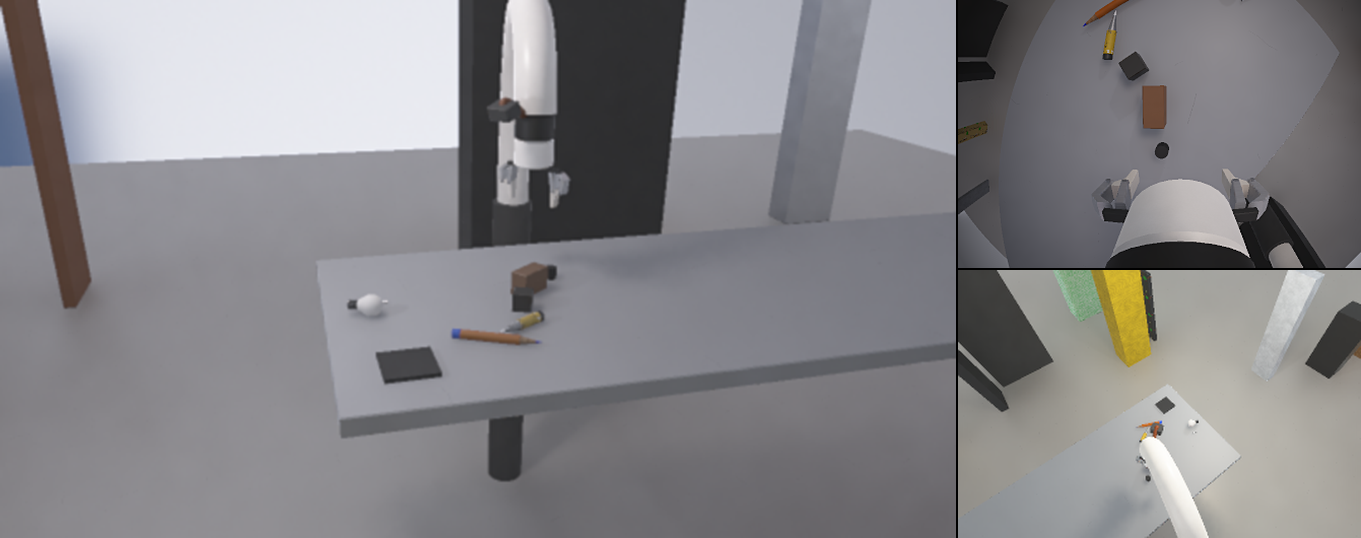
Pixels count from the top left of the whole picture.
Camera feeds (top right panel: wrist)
As shown by the wrist cam, the gripper reaches the cube at 1134,66 in aim by moving up.
In the plane at right angles to the fingers, the tool must move to align with the block at 1154,107 by 1.4 in left and 2.2 in up.
The straight-line distance between the gripper tips and the cap is 4.9 in.
The along-axis distance from the fingertips to the marker at 1110,40 works out to 4.9 in.
The forward offset of the block at 1154,107 from the gripper's fingertips along the tool axis is 3.8 in.
To be level with the cube at 1134,66, the gripper must still advance 4.3 in.
The vertical component of the marker at 1110,40's offset from the gripper axis, in the wrist image, is 6.7 in up.
